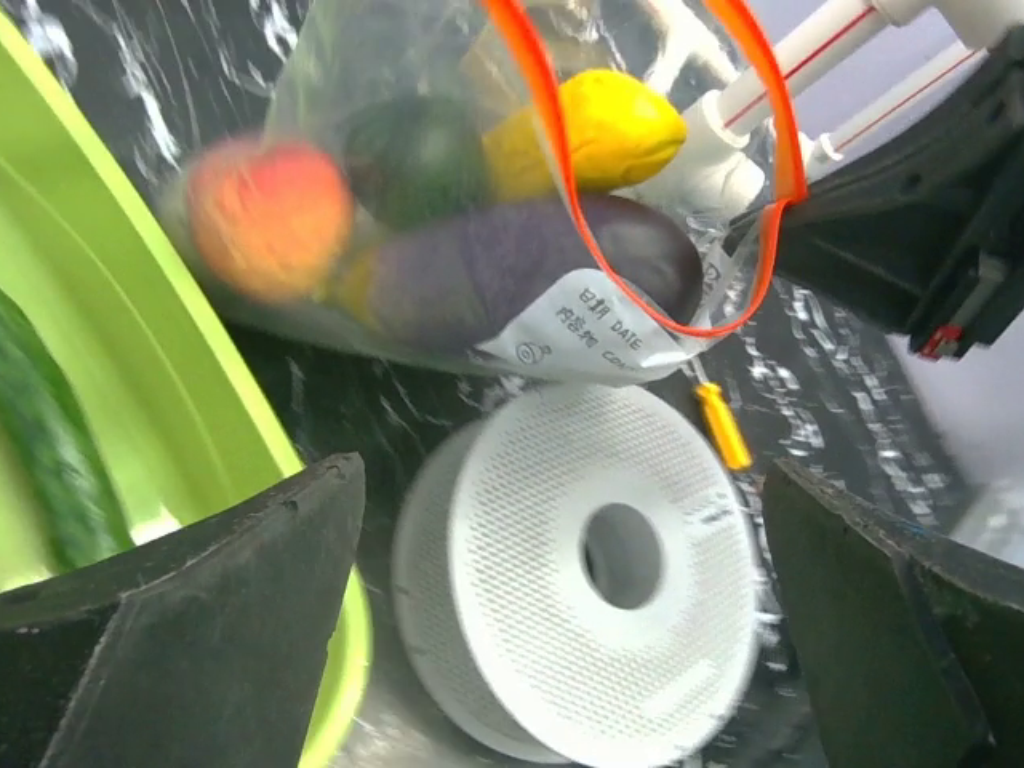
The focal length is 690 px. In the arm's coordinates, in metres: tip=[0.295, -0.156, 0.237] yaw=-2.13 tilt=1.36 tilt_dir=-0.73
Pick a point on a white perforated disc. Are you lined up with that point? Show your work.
White perforated disc: at (498, 624)
Where the gripper would land if it went straight down: (307, 571)
Offset right in the image ≈ 0.084 m
Offset up in the image ≈ -0.015 m
Image right, in the arm's axes = (cos(yaw), sin(yaw)) = (cos(-2.13), sin(-2.13)) = (-0.531, -0.848)
Image up, in the arm's axes = (-sin(yaw), cos(yaw)) = (0.848, -0.531)
Move = offset right × image right + offset up × image up = 0.084 × (-0.531, -0.848) + (-0.015) × (0.848, -0.531) = (-0.057, -0.063) m
Target = tip + move = (0.295, -0.156) + (-0.057, -0.063) = (0.238, -0.219) m
Length of the move = √((-0.057)² + (-0.063)²) = 0.085 m
Lined up (within 0.02 m)? 0.085 ≥ 0.02, so no
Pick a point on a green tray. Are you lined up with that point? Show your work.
Green tray: at (146, 320)
Where the gripper would land if it went straight down: (307, 571)
Offset right in the image ≈ -0.073 m
Offset up in the image ≈ 0.095 m
Image right, in the arm's axes = (cos(yaw), sin(yaw)) = (cos(-2.13), sin(-2.13)) = (-0.531, -0.848)
Image up, in the arm's axes = (-sin(yaw), cos(yaw)) = (0.848, -0.531)
Move = offset right × image right + offset up × image up = -0.073 × (-0.531, -0.848) + 0.095 × (0.848, -0.531) = (0.119, 0.011) m
Target = tip + move = (0.295, -0.156) + (0.119, 0.011) = (0.414, -0.145) m
Length of the move = √(0.119² + 0.011²) = 0.120 m
Lined up (within 0.02 m)? 0.120 ≥ 0.02, so no
